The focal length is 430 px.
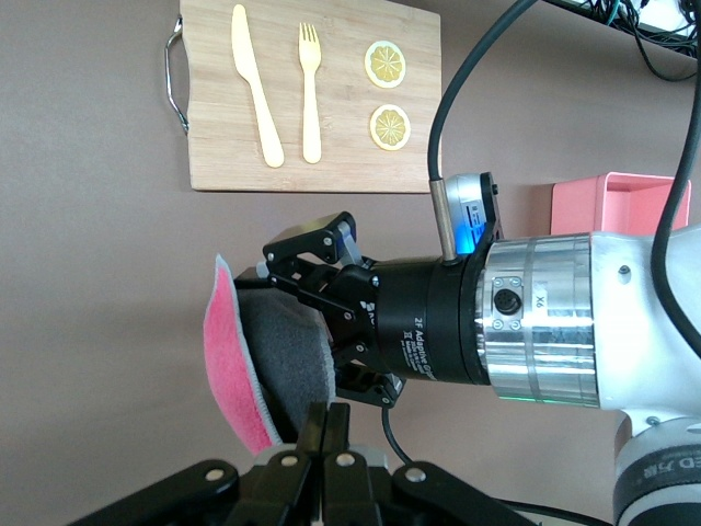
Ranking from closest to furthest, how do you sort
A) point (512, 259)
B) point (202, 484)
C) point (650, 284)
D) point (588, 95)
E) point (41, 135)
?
point (202, 484) → point (650, 284) → point (512, 259) → point (41, 135) → point (588, 95)

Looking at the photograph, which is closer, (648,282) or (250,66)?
(648,282)

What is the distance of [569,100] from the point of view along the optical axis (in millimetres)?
758

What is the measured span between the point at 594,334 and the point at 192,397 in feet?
1.442

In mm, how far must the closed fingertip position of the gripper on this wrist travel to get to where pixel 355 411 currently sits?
463

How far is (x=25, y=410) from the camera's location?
0.424 meters

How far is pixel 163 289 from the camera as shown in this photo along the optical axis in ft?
1.554

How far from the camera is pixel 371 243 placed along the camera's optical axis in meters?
0.594

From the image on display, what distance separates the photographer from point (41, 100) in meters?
0.406

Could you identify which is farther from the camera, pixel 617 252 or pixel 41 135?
pixel 41 135

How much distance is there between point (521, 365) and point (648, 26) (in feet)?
3.217

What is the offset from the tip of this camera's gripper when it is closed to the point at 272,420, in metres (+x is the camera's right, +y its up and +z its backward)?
(-0.027, -0.007, -0.029)

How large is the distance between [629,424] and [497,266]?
0.114 metres

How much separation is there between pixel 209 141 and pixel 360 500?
45.9 cm

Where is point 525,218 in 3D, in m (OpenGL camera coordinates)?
(0.297, 0.085, -0.735)

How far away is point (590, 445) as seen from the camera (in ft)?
2.873

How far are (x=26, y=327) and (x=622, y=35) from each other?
1.056 m

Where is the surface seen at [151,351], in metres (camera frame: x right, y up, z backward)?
(-0.227, -0.093, -0.473)

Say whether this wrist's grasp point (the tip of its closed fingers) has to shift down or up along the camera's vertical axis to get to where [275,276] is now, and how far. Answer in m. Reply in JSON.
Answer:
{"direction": "up", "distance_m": 0.057}

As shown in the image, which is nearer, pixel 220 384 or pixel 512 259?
pixel 220 384

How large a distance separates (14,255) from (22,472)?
220 millimetres

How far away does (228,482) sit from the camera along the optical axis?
0.355 ft

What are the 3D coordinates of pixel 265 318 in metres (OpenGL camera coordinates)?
(-0.048, -0.027, -0.230)

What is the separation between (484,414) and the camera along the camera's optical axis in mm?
725

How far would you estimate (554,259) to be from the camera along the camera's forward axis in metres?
0.230

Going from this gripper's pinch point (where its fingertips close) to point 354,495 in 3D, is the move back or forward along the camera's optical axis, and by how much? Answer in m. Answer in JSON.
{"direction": "back", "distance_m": 0.068}

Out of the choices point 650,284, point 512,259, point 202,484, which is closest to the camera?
point 202,484
